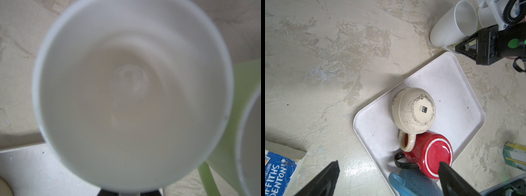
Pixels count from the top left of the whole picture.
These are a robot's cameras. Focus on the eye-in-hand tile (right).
Input: How far forward of the tool tip is the red mug at (433, 154), along the tool axis (millimeters)? Roughly is fine.
Output: 86
Input: Do we move right or left to line up with the red mug at (433, 154)?
Output: right
